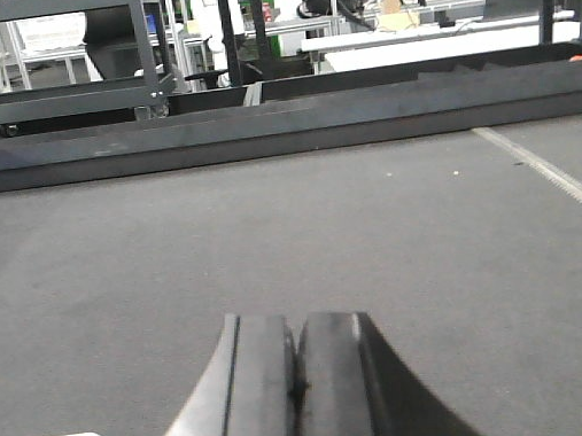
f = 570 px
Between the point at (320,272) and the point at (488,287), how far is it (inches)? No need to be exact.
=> 7
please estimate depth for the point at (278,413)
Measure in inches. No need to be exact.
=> 3
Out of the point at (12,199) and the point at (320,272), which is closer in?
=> point at (320,272)
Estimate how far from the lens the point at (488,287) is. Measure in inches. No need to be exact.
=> 21
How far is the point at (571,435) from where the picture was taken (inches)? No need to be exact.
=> 15
